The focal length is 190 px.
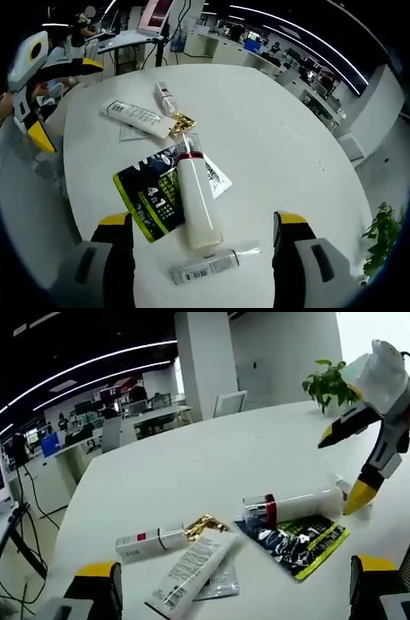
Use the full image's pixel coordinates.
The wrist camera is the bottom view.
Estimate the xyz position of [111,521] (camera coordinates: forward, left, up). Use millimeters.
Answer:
(374, 212, -119)

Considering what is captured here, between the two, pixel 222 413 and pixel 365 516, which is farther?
pixel 222 413

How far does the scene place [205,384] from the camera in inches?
108.25

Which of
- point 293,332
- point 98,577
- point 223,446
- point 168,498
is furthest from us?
point 293,332

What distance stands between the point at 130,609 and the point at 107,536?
185 mm

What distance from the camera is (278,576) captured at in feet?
0.63

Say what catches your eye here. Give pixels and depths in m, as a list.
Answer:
- silver sachet [219,587]: 0.196 m

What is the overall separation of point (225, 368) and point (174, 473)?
2.79 m

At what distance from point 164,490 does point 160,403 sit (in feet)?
11.44

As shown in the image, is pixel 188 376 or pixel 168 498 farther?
pixel 188 376

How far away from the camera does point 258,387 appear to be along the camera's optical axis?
3245mm

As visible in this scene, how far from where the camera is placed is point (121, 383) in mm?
4829

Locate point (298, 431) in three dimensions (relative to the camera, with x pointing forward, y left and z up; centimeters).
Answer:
(68.6, -37.0, 14.1)

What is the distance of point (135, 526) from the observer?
1.138ft

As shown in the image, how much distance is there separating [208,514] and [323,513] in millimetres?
199

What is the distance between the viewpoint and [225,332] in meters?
2.55

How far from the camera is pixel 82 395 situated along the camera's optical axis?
442.2cm

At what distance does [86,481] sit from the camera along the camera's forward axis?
652mm
